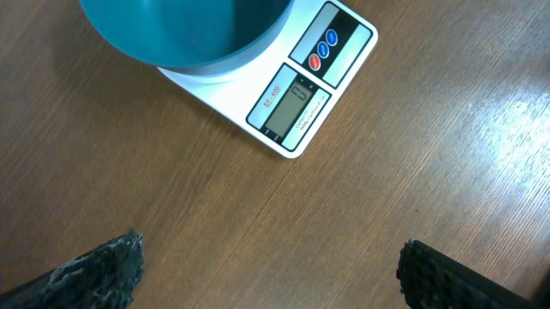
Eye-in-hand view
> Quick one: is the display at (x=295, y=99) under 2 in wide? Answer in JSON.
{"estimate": true}
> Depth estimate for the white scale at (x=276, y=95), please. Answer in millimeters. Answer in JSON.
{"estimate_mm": 266}
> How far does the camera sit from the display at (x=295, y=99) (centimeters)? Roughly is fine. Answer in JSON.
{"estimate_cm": 27}
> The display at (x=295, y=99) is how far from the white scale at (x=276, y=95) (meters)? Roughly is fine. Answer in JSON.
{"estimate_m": 0.02}
